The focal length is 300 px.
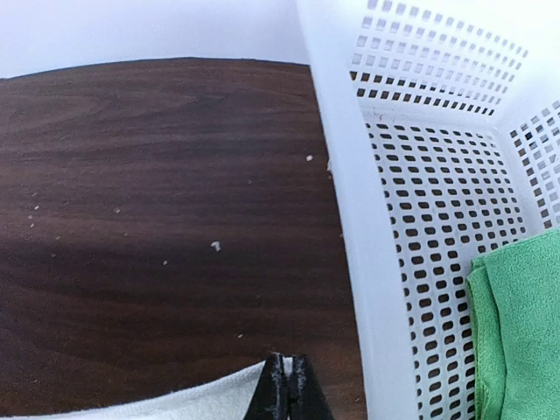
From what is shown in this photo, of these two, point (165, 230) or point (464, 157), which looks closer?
point (165, 230)

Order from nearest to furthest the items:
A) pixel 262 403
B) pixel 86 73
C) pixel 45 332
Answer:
pixel 262 403, pixel 45 332, pixel 86 73

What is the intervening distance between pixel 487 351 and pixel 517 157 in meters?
0.173

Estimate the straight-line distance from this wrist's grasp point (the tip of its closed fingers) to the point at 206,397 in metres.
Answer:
0.077

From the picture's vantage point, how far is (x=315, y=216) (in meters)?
0.187

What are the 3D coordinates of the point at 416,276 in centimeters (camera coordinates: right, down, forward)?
(8.6, 4.5, 17.6)

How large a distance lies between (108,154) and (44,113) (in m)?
0.091

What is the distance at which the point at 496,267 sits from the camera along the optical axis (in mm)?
162

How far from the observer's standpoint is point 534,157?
193 millimetres

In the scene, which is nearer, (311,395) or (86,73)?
(311,395)

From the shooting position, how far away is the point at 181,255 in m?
0.166

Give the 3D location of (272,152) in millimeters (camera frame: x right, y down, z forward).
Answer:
(-8, -38, 200)

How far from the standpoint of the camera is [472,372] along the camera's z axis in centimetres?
15.8

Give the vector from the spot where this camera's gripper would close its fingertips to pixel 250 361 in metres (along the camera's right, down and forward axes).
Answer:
(-0.020, 0.031, 0.057)

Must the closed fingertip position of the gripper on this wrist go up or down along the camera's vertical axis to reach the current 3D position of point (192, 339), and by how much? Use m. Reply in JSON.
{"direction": "down", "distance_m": 0.018}

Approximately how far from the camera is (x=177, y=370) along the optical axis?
0.463 ft

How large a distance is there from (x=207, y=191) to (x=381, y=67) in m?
0.148

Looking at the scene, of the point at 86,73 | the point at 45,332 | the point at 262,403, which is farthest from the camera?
the point at 86,73

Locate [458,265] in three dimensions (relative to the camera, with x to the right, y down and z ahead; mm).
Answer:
(124, 41, 184)

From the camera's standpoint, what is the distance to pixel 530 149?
7.73 inches

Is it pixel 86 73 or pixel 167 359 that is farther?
pixel 86 73

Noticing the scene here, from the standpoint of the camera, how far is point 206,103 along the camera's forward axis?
20.8cm

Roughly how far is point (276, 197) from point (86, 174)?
0.439ft

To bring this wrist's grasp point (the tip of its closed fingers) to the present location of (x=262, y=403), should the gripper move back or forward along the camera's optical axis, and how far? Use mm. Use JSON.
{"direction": "back", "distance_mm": 30}

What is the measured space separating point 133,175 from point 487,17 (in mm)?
283

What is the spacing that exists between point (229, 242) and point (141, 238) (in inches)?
2.16

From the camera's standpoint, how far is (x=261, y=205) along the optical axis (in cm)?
18.5
